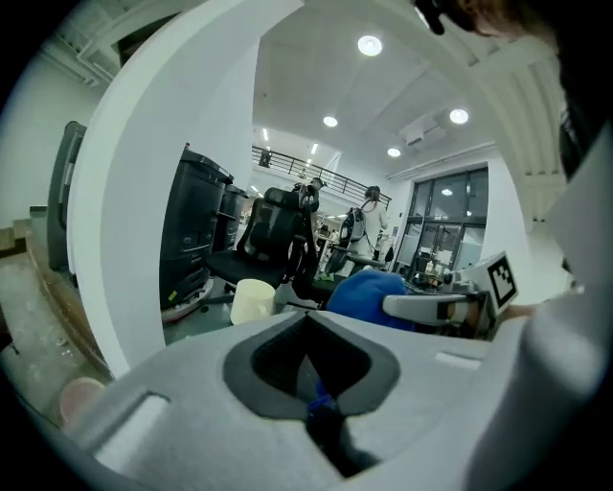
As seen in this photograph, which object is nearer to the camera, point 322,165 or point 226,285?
point 226,285

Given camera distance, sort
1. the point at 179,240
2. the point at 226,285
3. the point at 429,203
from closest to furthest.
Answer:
the point at 179,240 < the point at 226,285 < the point at 429,203

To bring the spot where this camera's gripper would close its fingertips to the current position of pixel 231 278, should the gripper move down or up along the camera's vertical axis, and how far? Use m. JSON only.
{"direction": "down", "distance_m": 0.148}

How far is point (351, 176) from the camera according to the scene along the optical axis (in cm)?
617.5

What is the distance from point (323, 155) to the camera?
238.07 inches

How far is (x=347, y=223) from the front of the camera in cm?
161.5

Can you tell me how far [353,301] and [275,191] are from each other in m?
1.341

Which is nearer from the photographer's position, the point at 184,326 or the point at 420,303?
the point at 420,303

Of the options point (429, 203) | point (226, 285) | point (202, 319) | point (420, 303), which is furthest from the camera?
point (429, 203)

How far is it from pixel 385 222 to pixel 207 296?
196.9 cm

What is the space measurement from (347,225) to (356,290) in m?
1.500

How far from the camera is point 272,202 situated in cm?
132.3

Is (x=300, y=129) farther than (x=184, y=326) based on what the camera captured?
Yes

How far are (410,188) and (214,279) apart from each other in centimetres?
777.0

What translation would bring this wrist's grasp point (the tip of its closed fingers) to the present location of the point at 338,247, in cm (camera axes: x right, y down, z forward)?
(31.1, -1.2, 129.0)

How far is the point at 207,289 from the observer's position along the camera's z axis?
41.06 inches

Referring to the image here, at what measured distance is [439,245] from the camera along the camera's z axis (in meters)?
4.156

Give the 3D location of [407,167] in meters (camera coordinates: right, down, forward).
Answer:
(4.597, -3.470, 5.317)

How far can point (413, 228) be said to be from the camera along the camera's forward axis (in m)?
5.627

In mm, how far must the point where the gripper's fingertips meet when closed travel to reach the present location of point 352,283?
102

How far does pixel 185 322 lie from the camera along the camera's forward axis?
716mm

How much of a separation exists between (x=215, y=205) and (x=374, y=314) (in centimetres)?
112.9

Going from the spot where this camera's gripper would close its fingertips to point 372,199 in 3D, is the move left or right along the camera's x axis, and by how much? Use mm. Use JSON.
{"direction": "right", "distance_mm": 804}

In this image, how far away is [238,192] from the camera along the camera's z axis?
1444 millimetres

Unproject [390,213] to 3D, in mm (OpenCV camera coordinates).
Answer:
(4241, -1532, 6610)

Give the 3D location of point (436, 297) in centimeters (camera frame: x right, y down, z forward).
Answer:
(13.6, 5.7, 11.6)

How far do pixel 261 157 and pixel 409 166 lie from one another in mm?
6459
